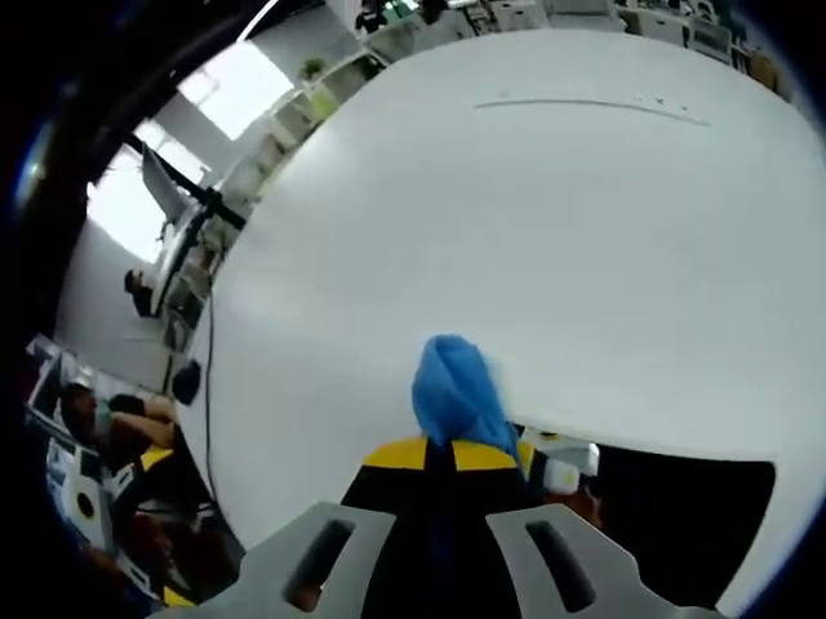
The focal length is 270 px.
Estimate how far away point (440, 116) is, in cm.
28.5
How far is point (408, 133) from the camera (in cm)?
29.7
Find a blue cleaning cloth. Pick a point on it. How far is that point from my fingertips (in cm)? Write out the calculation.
Where the fingertips would meet: at (449, 426), depth ≈ 12.8 cm
Blue cleaning cloth: at (457, 406), depth ≈ 10.9 cm
Forward = object depth - fingertip depth = 10.9 - 12.8 = -1.9 cm
Right of the fingertips ≈ 0.2 cm
Down from the fingertips ≈ -1.7 cm
Distance = sqrt(forward^2 + right^2 + down^2) = sqrt((-1.9)^2 + 0.2^2 + (-1.7)^2) = 2.6 cm
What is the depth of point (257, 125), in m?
3.004
